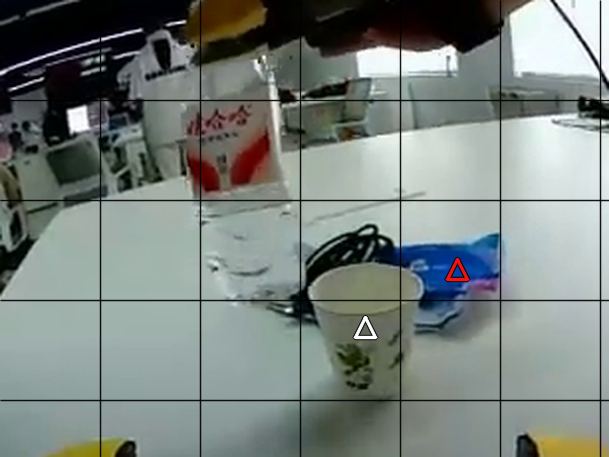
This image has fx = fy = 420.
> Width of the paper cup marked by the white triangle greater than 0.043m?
yes
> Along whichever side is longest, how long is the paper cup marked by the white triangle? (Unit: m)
0.088m
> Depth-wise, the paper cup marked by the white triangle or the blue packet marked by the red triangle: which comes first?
the paper cup
